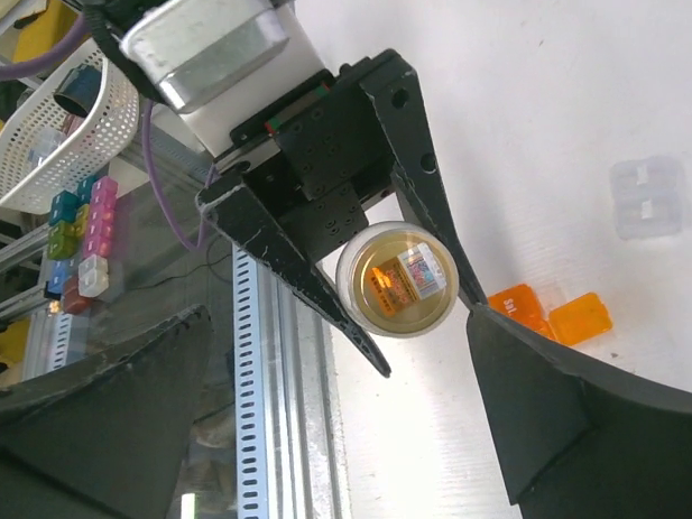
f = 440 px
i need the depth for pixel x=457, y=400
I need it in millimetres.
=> 358
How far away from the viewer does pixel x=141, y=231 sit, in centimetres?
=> 66.6
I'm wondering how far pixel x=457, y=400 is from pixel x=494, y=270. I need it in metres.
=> 0.115
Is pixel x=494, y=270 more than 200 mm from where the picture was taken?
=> yes
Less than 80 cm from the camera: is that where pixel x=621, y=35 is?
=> yes
